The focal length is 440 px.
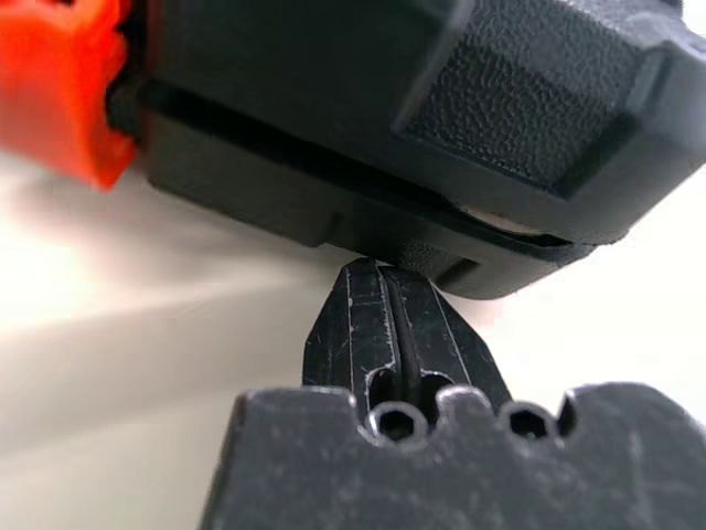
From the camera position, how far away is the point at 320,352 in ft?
0.21

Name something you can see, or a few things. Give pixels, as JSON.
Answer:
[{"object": "orange latch", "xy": [62, 88]}]

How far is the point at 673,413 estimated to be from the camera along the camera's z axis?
0.05 metres

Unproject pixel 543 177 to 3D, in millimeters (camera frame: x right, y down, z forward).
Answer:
(29, -12, 63)

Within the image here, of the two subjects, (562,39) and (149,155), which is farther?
(149,155)

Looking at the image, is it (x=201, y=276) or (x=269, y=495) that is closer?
(x=269, y=495)

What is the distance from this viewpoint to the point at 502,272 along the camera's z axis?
3.26 inches

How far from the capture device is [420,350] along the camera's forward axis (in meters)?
0.06

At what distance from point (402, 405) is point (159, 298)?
57mm

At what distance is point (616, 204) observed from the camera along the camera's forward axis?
0.07m

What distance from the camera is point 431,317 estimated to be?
68 mm

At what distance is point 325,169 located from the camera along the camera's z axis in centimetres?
6.9

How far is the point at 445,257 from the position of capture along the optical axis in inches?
3.27

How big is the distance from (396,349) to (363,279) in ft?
0.05

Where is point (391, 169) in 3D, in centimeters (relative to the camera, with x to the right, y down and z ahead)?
(0.7, -1.4, 6.5)

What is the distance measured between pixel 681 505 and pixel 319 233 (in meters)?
0.07

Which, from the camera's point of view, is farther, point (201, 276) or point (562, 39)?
point (201, 276)
